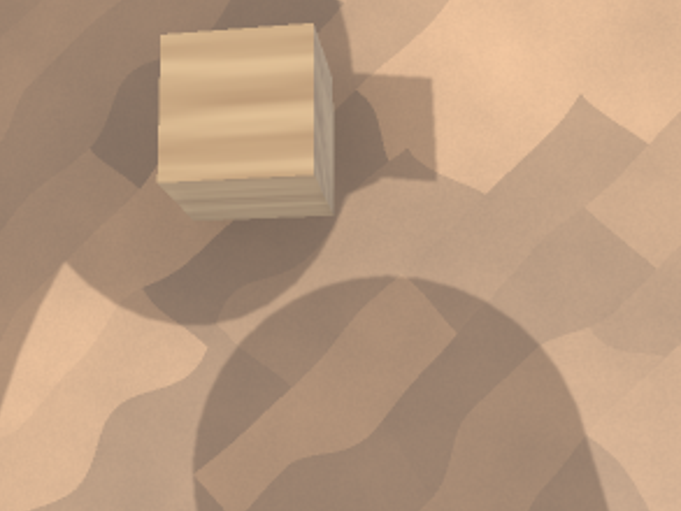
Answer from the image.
1. depth from camera for the surface at (412, 419)
Use cm. Digits only.
27.0
2. The surface at (33, 484) is how far from the camera? Use cm. Digits only.
27.6
3. Need depth of the cube located at (247, 124) from the camera. Use cm. Digits only.
25.3
4. Taking 12 cm as the threshold, is the surface at (175, 428) beyond it from the camera? Yes or no?
Yes.
5. Taking depth into account, what's the distance between the surface at (412, 419) and the cube located at (247, 124)? Use cm. Digits only.
7.7
6. camera to the surface at (426, 398) distance pls
Use cm. Digits only.
27.1
